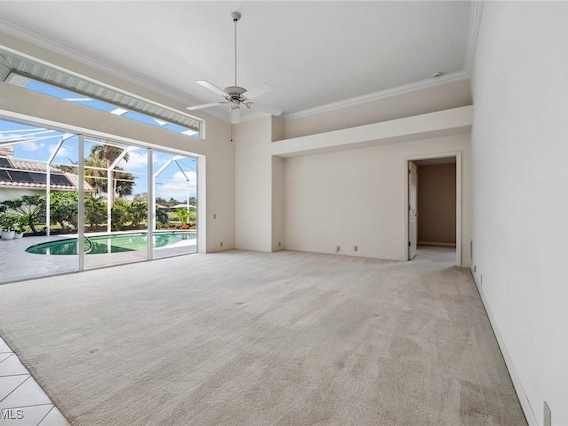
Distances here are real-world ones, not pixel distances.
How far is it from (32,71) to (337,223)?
20.5 ft

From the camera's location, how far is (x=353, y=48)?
14.4 ft

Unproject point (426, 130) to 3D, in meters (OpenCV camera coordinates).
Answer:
(2.57, -1.49, 5.13)

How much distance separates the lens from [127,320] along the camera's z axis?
2751 millimetres

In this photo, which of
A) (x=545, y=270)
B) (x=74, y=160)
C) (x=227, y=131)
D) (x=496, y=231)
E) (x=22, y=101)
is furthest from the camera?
(x=227, y=131)

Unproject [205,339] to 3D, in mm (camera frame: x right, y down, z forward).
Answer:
(-681, 1093, 2374)

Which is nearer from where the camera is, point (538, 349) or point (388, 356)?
point (538, 349)

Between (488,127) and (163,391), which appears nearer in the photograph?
(163,391)

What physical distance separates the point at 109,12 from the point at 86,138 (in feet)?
7.49

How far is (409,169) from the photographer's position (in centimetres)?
597

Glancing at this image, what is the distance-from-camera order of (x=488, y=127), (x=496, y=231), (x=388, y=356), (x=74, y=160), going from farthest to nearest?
(x=74, y=160) → (x=488, y=127) → (x=496, y=231) → (x=388, y=356)

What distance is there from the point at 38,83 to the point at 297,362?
17.7 ft

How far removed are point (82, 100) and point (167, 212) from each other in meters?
2.73

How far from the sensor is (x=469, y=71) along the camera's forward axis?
196 inches

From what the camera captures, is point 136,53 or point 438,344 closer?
point 438,344

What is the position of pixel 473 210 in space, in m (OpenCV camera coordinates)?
(3.00, -0.04, 4.52)

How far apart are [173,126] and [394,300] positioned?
5.65 m

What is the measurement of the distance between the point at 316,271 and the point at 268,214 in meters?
2.56

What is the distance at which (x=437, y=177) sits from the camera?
8.58 meters

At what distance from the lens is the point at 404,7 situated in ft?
11.5

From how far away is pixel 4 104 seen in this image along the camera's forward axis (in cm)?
372

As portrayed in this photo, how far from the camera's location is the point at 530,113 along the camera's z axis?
1569mm

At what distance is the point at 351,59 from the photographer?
15.4ft
